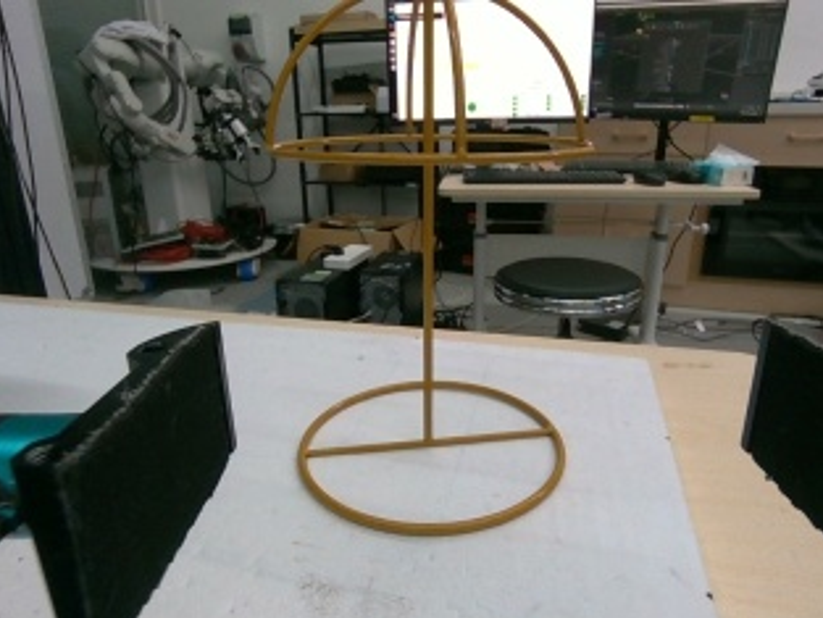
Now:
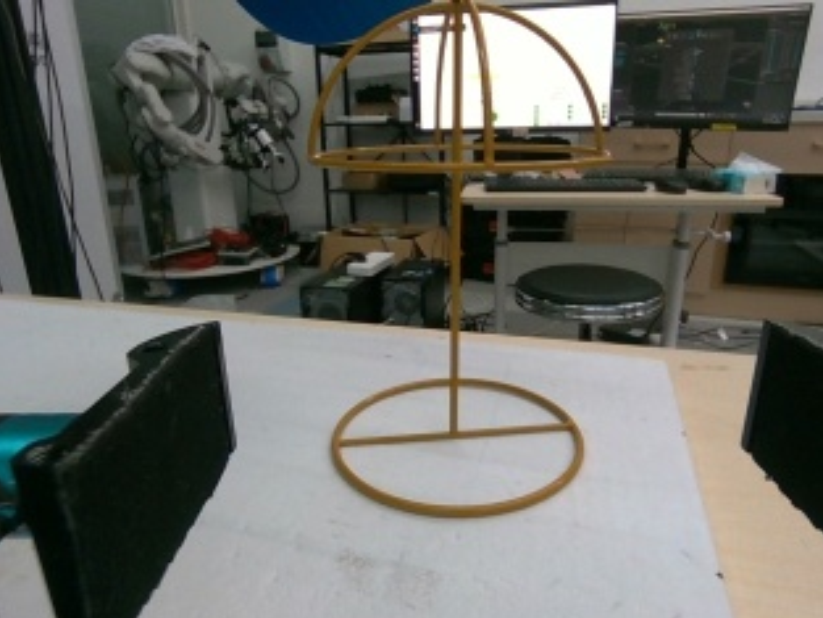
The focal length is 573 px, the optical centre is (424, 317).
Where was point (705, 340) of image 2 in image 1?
[684, 332]
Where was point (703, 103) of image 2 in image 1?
[681, 95]
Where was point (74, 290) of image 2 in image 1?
[40, 288]
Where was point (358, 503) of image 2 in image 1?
[325, 521]
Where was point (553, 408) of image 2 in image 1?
[533, 413]
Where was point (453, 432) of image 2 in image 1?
[428, 440]
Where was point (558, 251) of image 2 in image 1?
[537, 243]
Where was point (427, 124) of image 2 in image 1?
[404, 115]
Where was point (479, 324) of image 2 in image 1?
[459, 317]
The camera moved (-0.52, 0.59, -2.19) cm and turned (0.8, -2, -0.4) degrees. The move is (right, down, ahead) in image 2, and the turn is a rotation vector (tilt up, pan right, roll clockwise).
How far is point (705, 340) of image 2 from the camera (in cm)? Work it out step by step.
Same point in image 1: (684, 332)
Lens distortion: small
Corrected for the turn = (684, 332) rotated by (-0.8, 2, 0.4) degrees = (709, 342)
Parallax in x = 709 - 705 = 4 px, too small to triangulate
Depth by eye ≈ 225.6 cm
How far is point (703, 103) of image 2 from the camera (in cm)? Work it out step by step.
Same point in image 1: (681, 95)
Lens distortion: small
Corrected for the turn = (681, 95) rotated by (-0.8, 2, 0.4) degrees = (706, 102)
Parallax in x = 706 - 703 = 3 px, too small to triangulate
Depth by eye ≈ 164.9 cm
